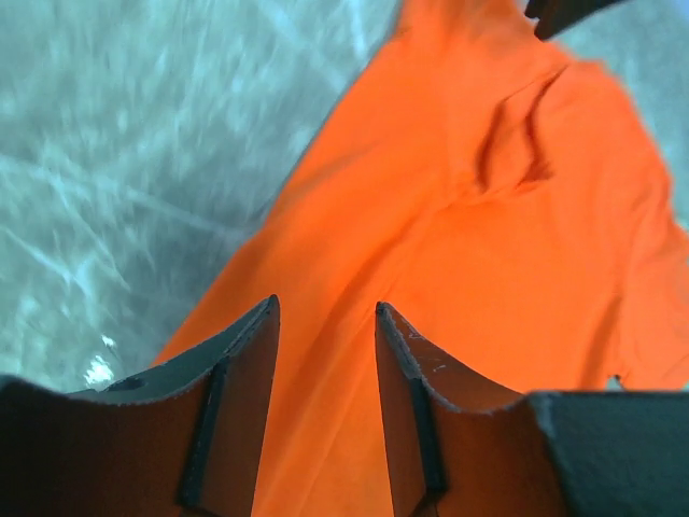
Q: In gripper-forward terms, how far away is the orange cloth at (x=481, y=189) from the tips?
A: about 16.4cm
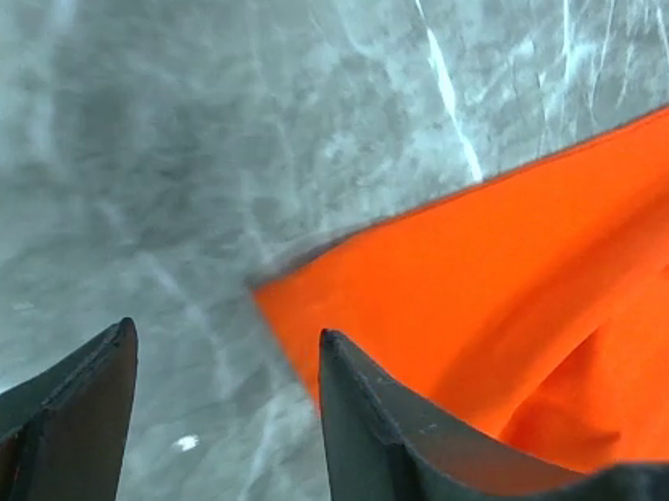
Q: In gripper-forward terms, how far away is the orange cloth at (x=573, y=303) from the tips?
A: about 7.5cm
